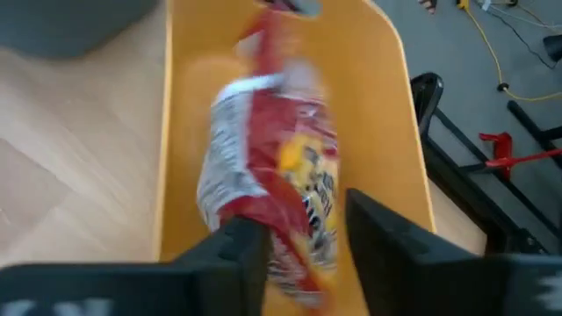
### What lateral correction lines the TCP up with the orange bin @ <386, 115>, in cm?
6.0 to the right

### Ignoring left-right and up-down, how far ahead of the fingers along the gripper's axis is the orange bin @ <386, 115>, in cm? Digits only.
9.3

